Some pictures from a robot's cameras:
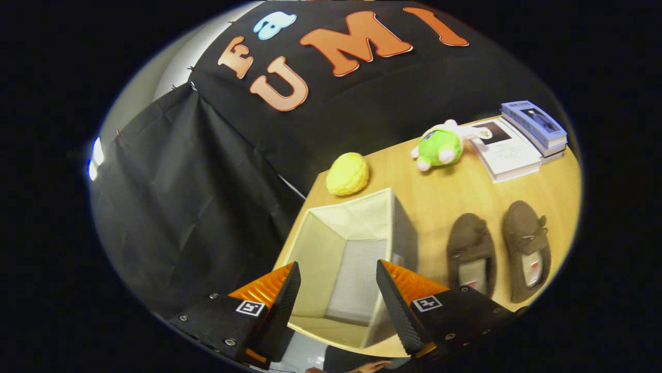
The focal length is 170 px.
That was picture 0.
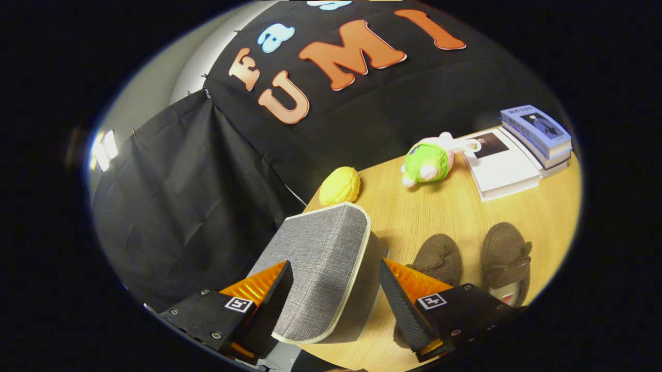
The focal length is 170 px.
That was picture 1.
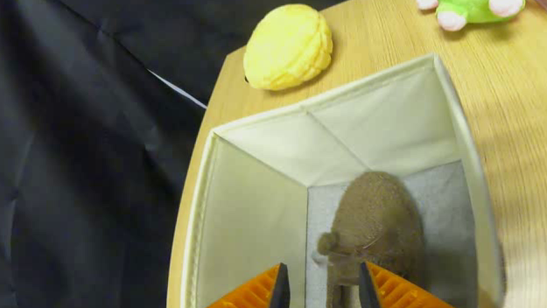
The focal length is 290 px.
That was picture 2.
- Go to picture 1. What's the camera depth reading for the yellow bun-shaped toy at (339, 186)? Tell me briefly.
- Maybe 56.4 cm.
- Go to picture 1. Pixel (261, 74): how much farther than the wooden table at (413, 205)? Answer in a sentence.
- Depth difference is 22.4 cm.
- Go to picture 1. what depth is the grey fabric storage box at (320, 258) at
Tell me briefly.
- Close to 20.6 cm.
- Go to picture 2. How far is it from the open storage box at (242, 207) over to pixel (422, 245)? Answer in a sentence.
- I'd say 17.9 cm.
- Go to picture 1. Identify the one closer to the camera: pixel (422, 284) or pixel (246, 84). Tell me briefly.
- Should be pixel (422, 284).
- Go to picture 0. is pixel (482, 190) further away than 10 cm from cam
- yes
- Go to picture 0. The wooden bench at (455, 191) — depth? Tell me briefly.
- Estimated at 33.6 cm.
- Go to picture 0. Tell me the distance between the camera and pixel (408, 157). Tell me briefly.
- Close to 54.0 cm.
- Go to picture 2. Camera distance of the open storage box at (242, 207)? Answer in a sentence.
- I'd estimate 25.5 cm.
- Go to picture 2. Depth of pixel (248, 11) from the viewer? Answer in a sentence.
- Pixel (248, 11) sits about 68.1 cm away.
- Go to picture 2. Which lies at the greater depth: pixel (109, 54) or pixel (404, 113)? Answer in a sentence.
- It would be pixel (109, 54).
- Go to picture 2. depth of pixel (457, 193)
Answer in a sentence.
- The depth is 23.8 cm.
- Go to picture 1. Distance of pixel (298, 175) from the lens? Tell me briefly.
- 108.4 cm from the camera.
